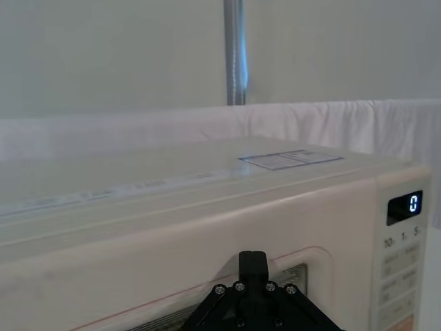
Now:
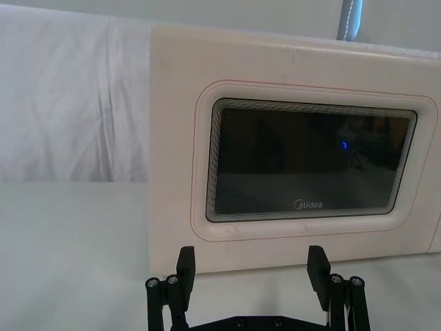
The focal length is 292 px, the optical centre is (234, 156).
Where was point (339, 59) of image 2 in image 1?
[145, 258]
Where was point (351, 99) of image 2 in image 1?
[190, 300]
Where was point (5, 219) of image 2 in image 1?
out of view
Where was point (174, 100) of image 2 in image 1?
out of view
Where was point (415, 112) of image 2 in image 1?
[303, 264]
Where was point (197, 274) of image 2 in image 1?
out of view
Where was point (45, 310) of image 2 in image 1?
out of view
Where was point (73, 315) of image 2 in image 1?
out of view
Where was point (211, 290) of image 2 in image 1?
out of view
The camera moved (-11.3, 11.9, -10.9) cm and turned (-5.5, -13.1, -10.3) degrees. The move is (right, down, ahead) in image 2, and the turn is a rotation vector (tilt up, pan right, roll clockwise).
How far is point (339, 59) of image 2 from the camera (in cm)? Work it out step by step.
Match in image 1: (145, 258)
Lens distortion: small
Without the rotation = (145, 258) rotated by (5.5, 13.1, 10.3) degrees = (202, 213)
Shift in y = 213 − 59 = 154 px
Pixels from centre = 213 − 156 = 57 px
Depth = (focal length × move down − pixels from centre × move ahead) ÷ shift = (292 × 11.9 − 57 × (-10.9)) ÷ 154 = (3474.8 − (-621.3)) ÷ 154 = 4096.1 ÷ 154 = 26.6 cm
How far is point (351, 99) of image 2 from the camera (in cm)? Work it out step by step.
Match in image 1: (190, 300)
Lens distortion: small
Without the rotation = (190, 300) rotated by (5.5, 13.1, 10.3) degrees = (236, 261)
Shift in y = 261 − 99 = 162 px
Pixels from centre = 261 − 156 = 105 px
Depth = (focal length × move down − pixels from centre × move ahead) ÷ shift = (292 × 11.9 − 105 × (-10.9)) ÷ 162 = (3474.8 − (-1144.5)) ÷ 162 = 4619.3 ÷ 162 = 28.5 cm
